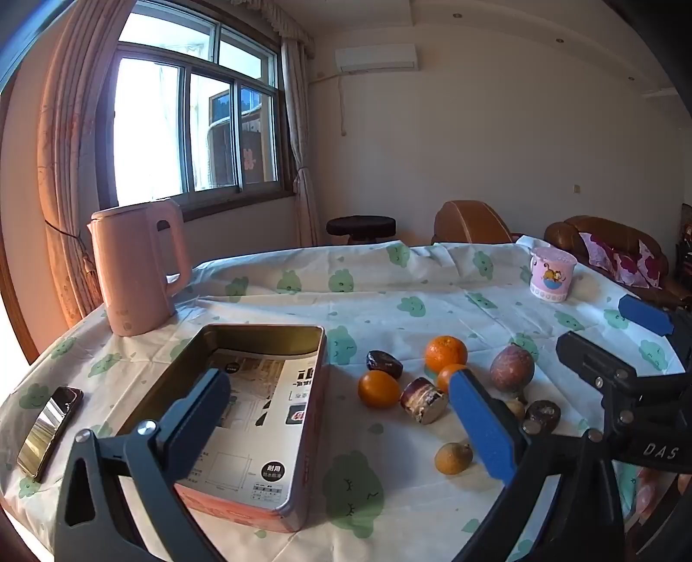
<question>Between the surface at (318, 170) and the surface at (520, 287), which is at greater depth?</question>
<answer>surface at (318, 170)</answer>
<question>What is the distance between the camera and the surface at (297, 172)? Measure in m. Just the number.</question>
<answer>2.22</answer>
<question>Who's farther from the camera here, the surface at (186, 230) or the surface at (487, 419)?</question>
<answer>surface at (186, 230)</answer>
